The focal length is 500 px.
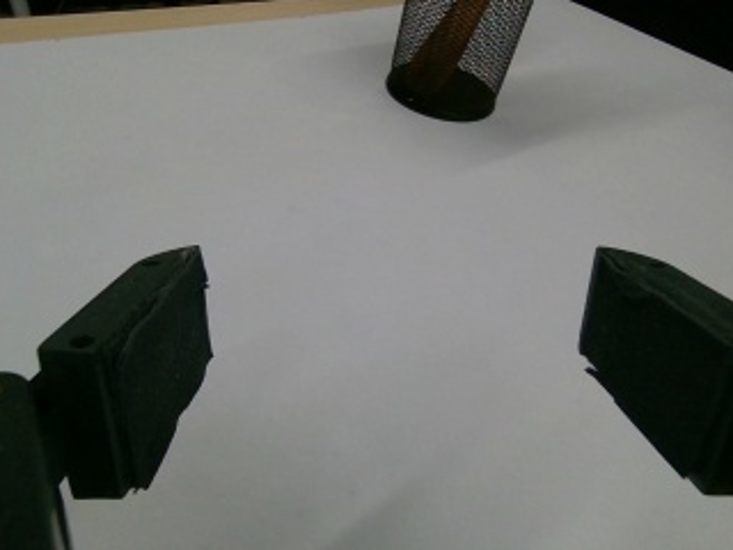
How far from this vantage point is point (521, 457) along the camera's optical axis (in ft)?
0.58

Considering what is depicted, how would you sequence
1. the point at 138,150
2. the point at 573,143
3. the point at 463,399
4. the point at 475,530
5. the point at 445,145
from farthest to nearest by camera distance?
the point at 573,143, the point at 445,145, the point at 138,150, the point at 463,399, the point at 475,530

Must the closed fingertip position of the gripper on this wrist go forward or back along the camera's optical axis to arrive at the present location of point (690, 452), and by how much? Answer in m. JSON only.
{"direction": "back", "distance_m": 0.034}

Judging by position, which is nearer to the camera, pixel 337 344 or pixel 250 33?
pixel 337 344

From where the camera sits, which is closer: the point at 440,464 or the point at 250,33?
the point at 440,464

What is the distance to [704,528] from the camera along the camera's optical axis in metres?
0.17

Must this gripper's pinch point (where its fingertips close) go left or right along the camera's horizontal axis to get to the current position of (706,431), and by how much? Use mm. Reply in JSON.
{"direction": "right", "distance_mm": 42}

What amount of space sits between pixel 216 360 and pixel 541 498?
12.4 cm

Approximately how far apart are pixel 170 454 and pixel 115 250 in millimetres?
98

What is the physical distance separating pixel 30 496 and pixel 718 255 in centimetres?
33.9

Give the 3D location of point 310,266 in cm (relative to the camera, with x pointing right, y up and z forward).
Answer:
(-2.5, 0.4, 22.5)

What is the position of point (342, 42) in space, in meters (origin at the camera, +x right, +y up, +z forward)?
(-0.020, 0.195, 0.417)

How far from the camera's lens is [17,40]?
36.1cm

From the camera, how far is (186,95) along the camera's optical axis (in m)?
0.31

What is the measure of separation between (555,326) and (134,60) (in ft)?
1.04

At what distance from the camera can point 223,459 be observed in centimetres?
15.8

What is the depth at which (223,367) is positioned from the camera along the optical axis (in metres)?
0.18

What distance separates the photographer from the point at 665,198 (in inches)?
12.73

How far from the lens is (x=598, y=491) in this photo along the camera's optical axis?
173 mm

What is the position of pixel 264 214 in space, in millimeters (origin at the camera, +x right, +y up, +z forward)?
(-50, 30, 245)

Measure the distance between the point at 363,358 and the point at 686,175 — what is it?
0.30m

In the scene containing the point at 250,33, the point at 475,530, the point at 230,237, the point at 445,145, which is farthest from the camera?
the point at 250,33

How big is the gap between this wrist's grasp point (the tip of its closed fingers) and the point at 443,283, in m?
0.12

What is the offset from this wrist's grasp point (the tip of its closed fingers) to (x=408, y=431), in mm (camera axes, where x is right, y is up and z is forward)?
(6, -54, 65)

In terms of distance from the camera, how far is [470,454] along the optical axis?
17.4cm

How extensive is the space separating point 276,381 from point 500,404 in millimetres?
86

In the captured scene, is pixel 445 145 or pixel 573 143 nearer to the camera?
pixel 445 145
